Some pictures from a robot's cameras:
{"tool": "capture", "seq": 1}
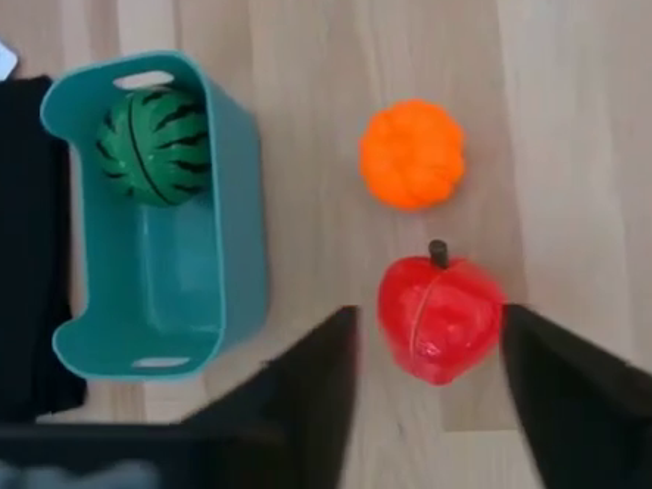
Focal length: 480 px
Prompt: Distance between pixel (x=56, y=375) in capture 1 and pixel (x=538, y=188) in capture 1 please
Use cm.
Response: 30.8 cm

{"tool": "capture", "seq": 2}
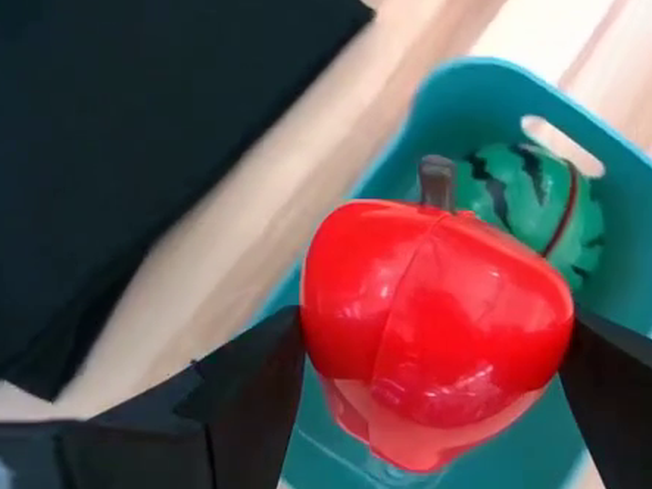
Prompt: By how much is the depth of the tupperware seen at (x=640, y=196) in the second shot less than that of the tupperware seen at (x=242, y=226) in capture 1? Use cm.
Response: 10.2 cm

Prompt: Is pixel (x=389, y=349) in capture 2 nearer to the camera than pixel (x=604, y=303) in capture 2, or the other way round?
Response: pixel (x=389, y=349) in capture 2

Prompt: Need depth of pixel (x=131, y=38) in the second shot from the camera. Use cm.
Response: 20.1 cm

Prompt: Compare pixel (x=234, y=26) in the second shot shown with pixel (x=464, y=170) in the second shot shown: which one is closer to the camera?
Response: pixel (x=464, y=170) in the second shot shown

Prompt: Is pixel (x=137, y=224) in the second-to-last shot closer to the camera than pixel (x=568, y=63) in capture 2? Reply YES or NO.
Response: NO

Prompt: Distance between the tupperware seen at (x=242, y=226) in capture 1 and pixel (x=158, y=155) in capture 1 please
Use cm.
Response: 5.1 cm

